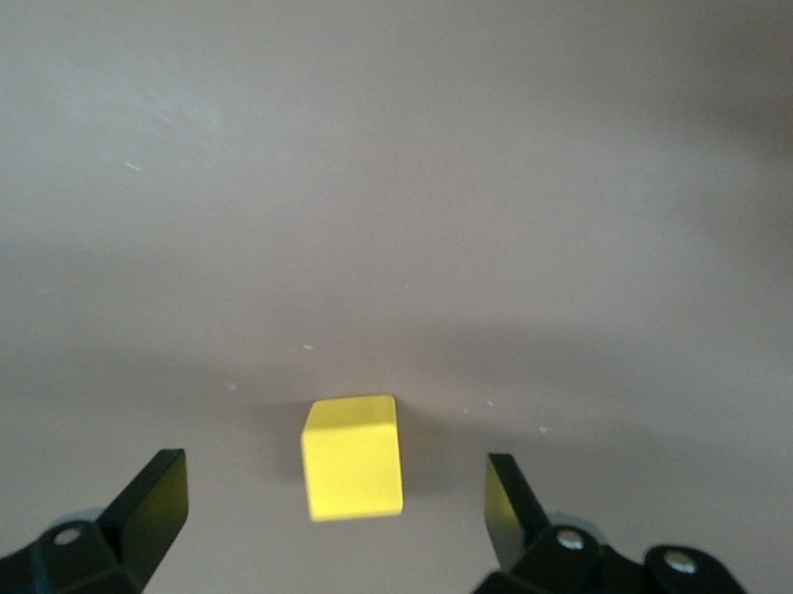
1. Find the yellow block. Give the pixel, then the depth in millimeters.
(352, 457), 264 mm
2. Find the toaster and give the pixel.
I'd need a view that shows the toaster, and this one doesn't.
